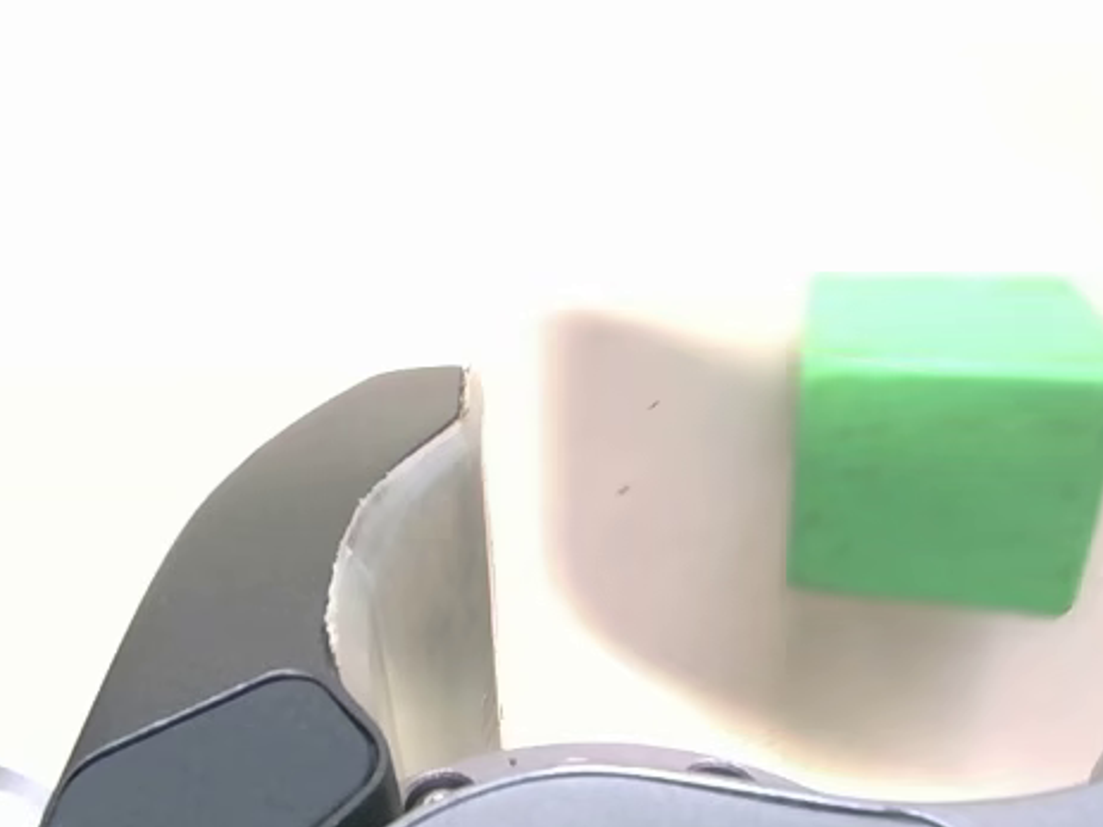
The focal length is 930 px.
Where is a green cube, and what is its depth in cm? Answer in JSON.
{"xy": [961, 401], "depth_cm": 12.3}
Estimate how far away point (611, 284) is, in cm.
17.2
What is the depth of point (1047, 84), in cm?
13.5
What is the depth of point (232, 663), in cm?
7.5
